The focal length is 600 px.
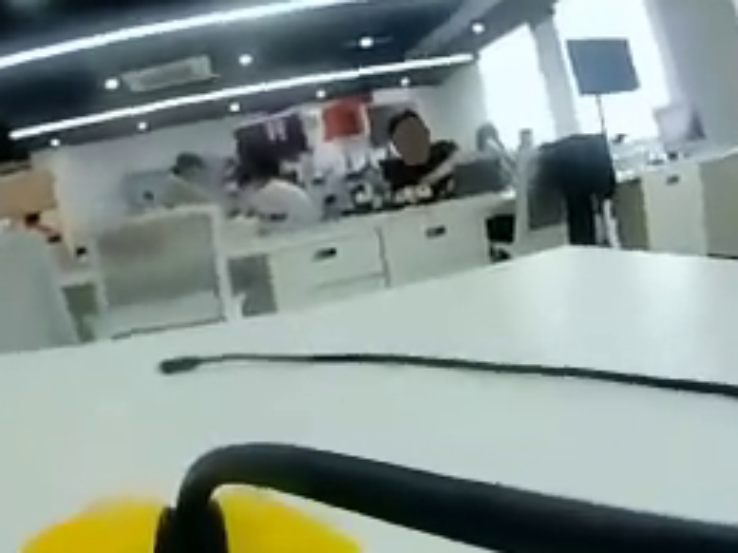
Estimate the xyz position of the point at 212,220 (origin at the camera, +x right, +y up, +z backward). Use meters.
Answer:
(-0.500, 0.177, -1.886)

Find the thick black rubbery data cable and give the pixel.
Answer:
(605,534)

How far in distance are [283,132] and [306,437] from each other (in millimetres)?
4250

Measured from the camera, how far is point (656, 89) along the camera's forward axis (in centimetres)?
511.4

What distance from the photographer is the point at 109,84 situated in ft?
13.884

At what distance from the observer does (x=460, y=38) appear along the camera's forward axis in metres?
5.218

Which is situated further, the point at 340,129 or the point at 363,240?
the point at 340,129

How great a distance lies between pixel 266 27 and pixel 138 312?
3.376 metres

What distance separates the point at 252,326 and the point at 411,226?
1.537m

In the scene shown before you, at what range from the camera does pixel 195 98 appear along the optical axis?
4468 millimetres

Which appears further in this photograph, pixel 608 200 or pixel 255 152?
pixel 255 152

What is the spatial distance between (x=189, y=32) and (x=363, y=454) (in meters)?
4.727

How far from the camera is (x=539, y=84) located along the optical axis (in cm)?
568.1

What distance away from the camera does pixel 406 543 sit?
211mm

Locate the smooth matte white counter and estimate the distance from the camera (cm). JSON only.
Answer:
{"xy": [463, 417], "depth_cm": 32.4}

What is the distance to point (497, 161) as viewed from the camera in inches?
115.57

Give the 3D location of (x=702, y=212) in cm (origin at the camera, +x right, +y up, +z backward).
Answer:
(158.0, 23.3, -250.1)

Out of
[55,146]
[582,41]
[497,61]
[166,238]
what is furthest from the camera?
[497,61]

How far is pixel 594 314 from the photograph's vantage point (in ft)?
1.528
